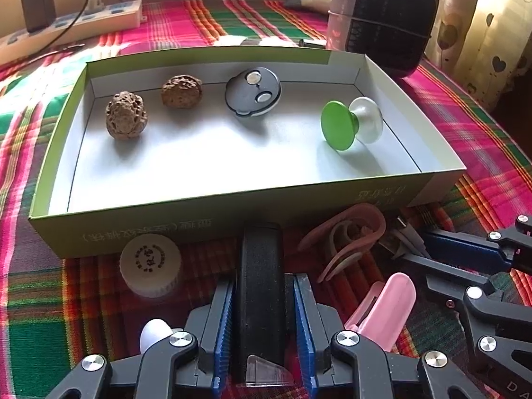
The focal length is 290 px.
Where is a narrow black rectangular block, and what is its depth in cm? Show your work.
Pixel: (260, 289)
Edge pixels: (233, 303), (285, 304)
Apparent size = sqrt((285 - 233)^2 + (304 - 303)^2) = 52 px
Actual size: about 1.9 cm
Distance from the camera = focal length * actual size / apparent size = 290 * 1.9 / 52 = 10.6 cm
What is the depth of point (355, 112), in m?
0.177
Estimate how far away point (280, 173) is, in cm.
17.3
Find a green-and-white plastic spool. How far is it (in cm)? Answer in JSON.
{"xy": [350, 122], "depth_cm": 17.2}
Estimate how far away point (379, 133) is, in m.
0.183
